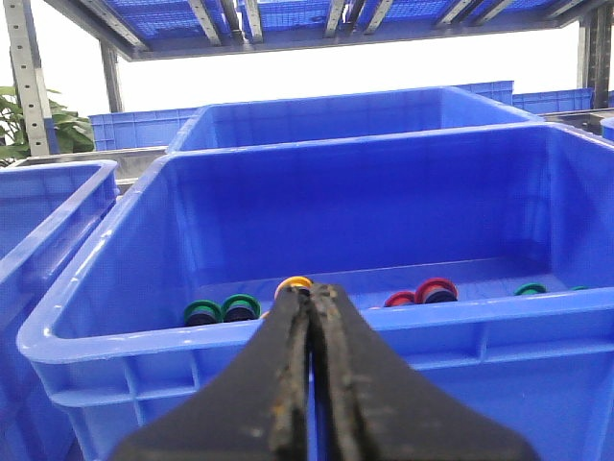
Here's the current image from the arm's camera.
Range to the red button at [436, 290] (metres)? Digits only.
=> 0.418
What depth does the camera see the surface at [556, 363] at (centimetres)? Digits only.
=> 23.3
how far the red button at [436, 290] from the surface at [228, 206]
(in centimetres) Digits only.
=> 23.2
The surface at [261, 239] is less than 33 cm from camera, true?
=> no
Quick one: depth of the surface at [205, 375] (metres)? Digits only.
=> 0.218
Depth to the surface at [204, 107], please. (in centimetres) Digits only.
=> 77.0
